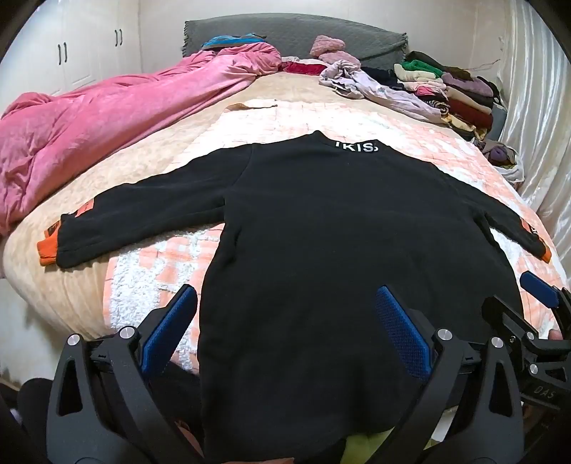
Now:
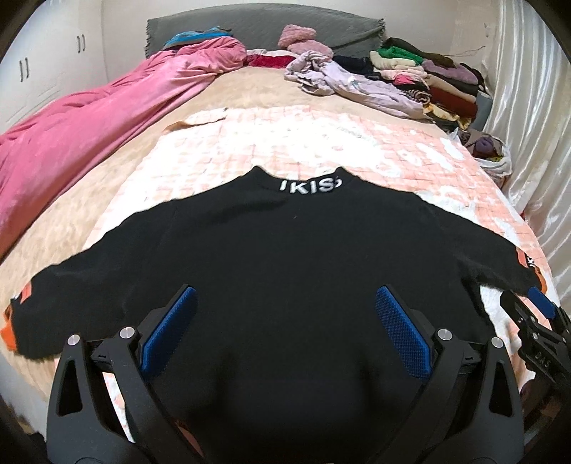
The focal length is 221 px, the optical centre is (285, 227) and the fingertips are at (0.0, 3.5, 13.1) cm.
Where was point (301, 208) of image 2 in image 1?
[350, 161]
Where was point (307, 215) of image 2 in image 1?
[354, 166]
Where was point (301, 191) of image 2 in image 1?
[351, 149]
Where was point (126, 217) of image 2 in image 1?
[212, 151]
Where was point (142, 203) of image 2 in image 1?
[223, 146]
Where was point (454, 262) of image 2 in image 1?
[466, 206]
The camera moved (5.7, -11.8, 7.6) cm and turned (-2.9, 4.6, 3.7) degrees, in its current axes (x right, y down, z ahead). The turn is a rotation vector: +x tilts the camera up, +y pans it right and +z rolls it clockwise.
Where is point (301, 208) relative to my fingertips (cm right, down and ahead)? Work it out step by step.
Match in image 1: (350, 161)
Lens distortion: too large to triangulate
Depth by eye ≈ 27.4 cm
Right of the camera = (x - centre x) * depth / focal length = (301 - 285) * 27.4 / 221 = 2.0 cm
Down from the camera = (y - centre y) * depth / focal length = (208 - 227) * 27.4 / 221 = -2.4 cm
Offset = (right, down, depth) - fingertips = (2.0, -2.4, 27.4) - (0.0, 3.5, 13.1) = (2.0, -5.9, 14.3) cm
Between the fingers? no
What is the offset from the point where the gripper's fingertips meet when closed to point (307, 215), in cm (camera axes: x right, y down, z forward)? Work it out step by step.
Match in image 1: (354, 166)
Lens distortion: too large to triangulate
Depth by eye ≈ 26.7 cm
Right of the camera ≈ 2.7 cm
Down from the camera ≈ -1.6 cm
Offset = (right, down, depth) - fingertips = (2.7, -1.6, 26.7) - (0.0, 3.5, 13.1) = (2.7, -5.1, 13.6) cm
Between the fingers? no
